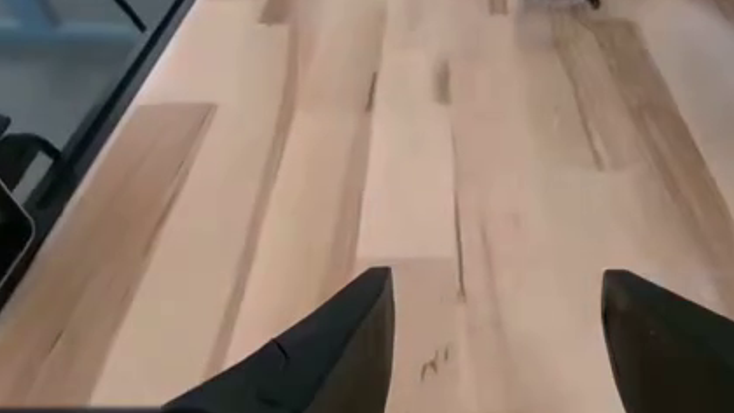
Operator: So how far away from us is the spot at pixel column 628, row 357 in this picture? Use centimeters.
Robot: Maybe 9 cm.
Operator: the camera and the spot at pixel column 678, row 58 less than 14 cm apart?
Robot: No.
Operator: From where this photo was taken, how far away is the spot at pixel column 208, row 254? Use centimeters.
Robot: About 26 cm.
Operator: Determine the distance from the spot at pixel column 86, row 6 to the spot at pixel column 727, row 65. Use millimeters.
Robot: The distance is about 2212 mm.
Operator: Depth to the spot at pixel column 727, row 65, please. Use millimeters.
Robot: Depth: 341 mm.
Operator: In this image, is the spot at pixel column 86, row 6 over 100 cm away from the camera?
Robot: Yes.
